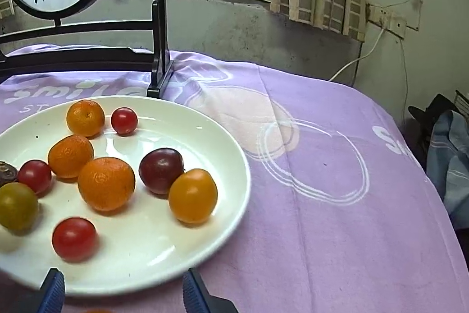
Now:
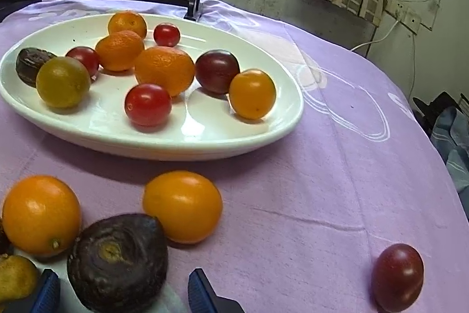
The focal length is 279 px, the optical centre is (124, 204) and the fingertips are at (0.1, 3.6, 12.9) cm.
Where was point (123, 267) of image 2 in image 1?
out of view
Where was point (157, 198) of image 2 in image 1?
out of view
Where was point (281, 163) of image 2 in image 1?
[222, 268]
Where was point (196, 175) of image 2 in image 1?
out of view
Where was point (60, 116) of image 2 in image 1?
[14, 240]
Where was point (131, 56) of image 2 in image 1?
[78, 166]
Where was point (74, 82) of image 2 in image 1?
[20, 214]
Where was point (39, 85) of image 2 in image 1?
out of view
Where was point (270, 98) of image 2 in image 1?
[209, 203]
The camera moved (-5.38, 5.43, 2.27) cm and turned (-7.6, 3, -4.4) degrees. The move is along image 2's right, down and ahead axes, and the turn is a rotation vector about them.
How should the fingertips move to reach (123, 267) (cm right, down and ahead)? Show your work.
Match in image 1: out of view, so can't triangulate
Estimated depth ~ 10.8 cm
Right of the camera = (x - centre x) * depth / focal length = (123 - 124) * 10.8 / 279 = 0.0 cm
Down from the camera = (y - centre y) * depth / focal length = (267 - 204) * 10.8 / 279 = 2.4 cm
Offset = (right, down, depth) - fingertips = (0.0, 2.4, 10.8) - (0.1, 3.6, 12.9) = (-0.1, -1.2, -2.1) cm
If I closed now, would that point be between the fingertips? maybe
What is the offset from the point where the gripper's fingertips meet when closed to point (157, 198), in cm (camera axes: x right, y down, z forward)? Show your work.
Match in image 1: out of view, so can't triangulate
Estimated depth ~ 12.5 cm
Right of the camera = (x - centre x) * depth / focal length = (157 - 124) * 12.5 / 279 = 1.5 cm
Down from the camera = (y - centre y) * depth / focal length = (198 - 204) * 12.5 / 279 = -0.3 cm
Offset = (right, down, depth) - fingertips = (1.5, -0.3, 12.5) - (0.1, 3.6, 12.9) = (1.4, -3.9, -0.4) cm
If I closed now, would that point be between the fingertips? no
